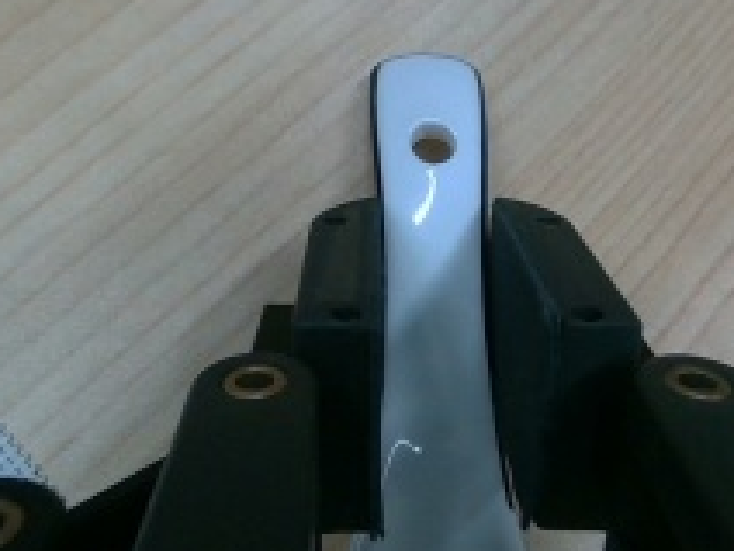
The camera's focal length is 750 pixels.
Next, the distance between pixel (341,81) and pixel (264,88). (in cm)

1.3

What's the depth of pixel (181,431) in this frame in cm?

6.6

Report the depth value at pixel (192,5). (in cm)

12.9

